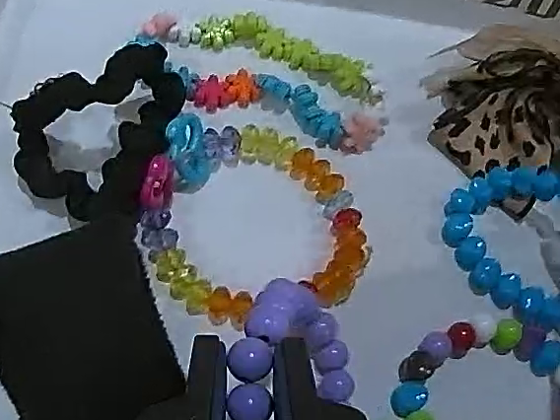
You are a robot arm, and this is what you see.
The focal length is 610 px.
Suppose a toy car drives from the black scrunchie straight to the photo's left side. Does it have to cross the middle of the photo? no
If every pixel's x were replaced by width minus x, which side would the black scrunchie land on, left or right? right
